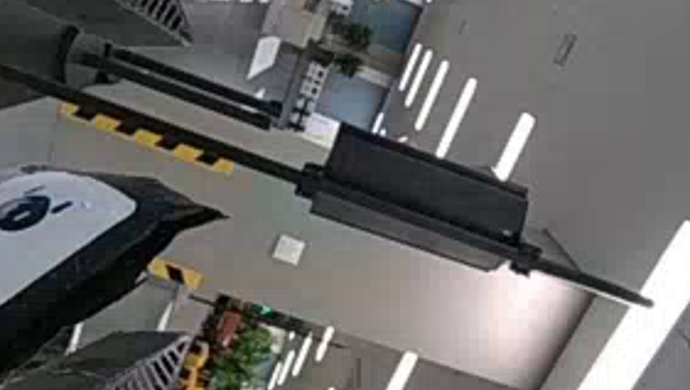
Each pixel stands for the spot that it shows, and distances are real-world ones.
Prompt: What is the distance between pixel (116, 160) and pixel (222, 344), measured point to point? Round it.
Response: 5.3 m

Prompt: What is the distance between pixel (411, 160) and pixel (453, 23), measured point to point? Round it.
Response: 6.4 m

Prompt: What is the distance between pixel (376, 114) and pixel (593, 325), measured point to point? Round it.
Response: 6.8 m

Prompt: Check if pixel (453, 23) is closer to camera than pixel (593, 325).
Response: no

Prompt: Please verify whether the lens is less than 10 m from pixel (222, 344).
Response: yes

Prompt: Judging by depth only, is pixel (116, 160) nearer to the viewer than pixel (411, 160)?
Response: no

